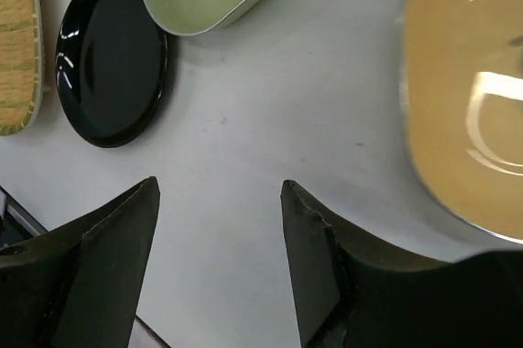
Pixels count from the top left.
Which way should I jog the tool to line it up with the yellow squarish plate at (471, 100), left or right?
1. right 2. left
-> 1
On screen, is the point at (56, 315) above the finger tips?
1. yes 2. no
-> 2
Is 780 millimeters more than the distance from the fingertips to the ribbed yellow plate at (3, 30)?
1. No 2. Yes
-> 2
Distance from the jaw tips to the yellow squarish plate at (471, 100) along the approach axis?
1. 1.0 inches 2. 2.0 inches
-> 2
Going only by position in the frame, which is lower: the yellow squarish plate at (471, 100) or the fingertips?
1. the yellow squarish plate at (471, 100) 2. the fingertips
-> 2
